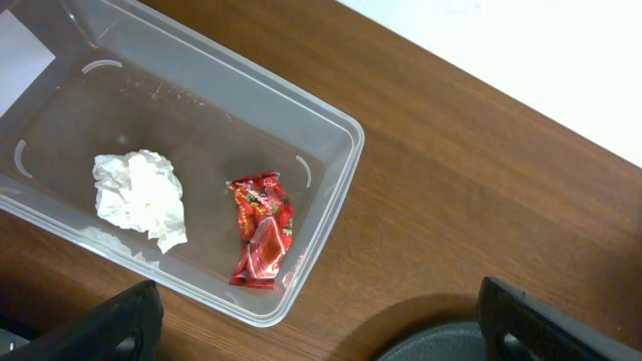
Between the red wrapper near (261, 241) and the tissue wad near (140, 196), the distance is 4.5 inches.
The scene depth at the spot at (211, 211) is 13.4 inches.
Of the spot at (293, 227) and the tissue wad near (140, 196), the one nearer the lens is the tissue wad near (140, 196).
The segment joining the spot at (14, 103) and the spot at (559, 328) has a length of 17.1 inches.
Looking at the spot at (559, 328) and the red wrapper near (261, 241), what sits nearer the lens is the spot at (559, 328).
